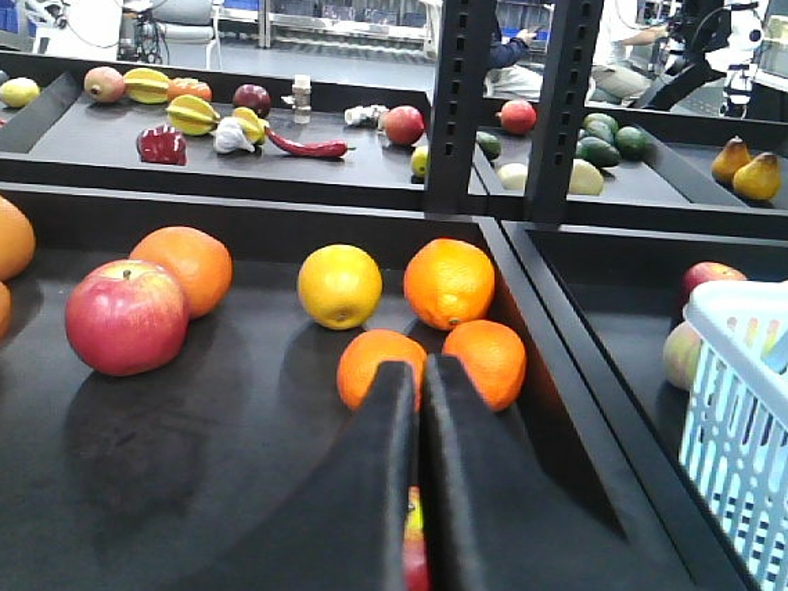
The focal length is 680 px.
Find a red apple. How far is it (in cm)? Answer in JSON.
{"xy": [128, 309], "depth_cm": 54.6}
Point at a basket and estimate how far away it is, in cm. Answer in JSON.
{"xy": [781, 426], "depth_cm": 39.9}
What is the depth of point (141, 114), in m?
1.387
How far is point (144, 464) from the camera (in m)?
0.488
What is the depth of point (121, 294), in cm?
55.1
